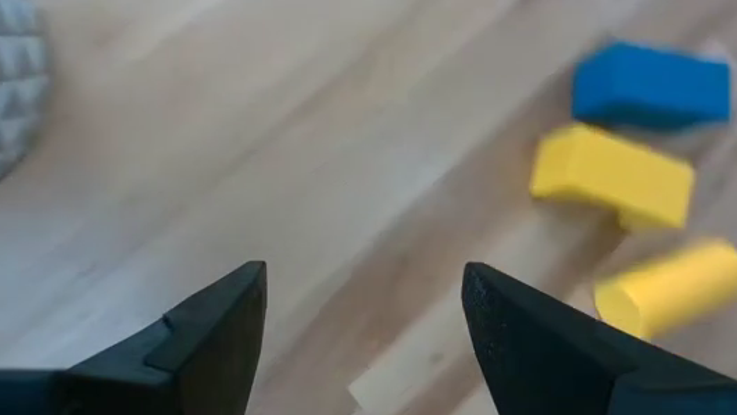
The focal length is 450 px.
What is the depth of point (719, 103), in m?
0.209
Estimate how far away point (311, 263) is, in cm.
20.5
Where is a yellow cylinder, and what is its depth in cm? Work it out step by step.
Position in the image: (673, 286)
Opposite edges: (660, 257), (687, 322)
Apparent span = sqrt((687 - 660)**2 + (322 - 257)**2) = 70 px
Physical span ~ 3.1 cm
Distance from the camera = focal length * physical span / apparent span = 450 * 3.1 / 70 = 19.9 cm
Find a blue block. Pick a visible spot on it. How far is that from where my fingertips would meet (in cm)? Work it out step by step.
Where the fingertips would meet: at (373, 285), depth ~ 11.0 cm
Blue block: at (651, 85), depth ~ 20.5 cm
Forward = object depth - fingertip depth = 20.5 - 11.0 = 9.5 cm
Right of the fingertips ~ 13.7 cm
Down from the fingertips ~ -7.5 cm
Distance = sqrt(forward**2 + right**2 + down**2) = sqrt(9.5**2 + 13.7**2 + (-7.5)**2) = 18.3 cm
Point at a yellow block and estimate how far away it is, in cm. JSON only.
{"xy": [614, 179], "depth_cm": 19.9}
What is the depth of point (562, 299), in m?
0.219
